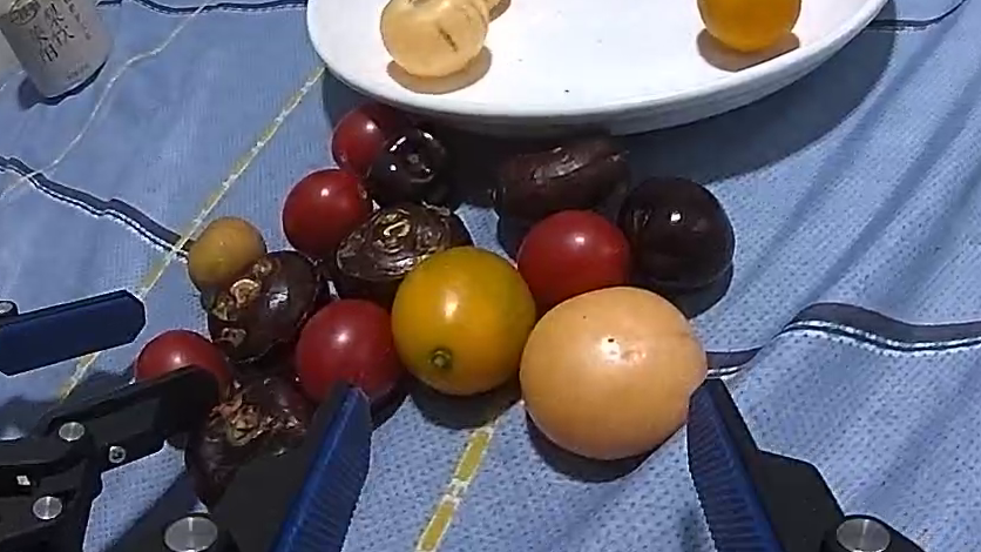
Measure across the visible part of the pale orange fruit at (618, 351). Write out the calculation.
Real span ≈ 4.2 cm
Endpoints: (569, 454), (648, 291)
Span in the image = sqrt((648 - 569)^2 + (454 - 291)^2) = 181 px
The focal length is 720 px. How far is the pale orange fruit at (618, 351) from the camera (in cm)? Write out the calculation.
Depth = focal length * real span / span in the image = 720 * 4.2 / 181 = 16.7 cm
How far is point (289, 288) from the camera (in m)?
0.206
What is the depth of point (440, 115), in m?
0.223
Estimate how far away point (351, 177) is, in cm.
23.0
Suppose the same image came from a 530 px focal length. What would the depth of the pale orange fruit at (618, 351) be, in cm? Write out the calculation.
Depth = focal length * real span / span in the image = 530 * 4.2 / 181 = 12.3 cm
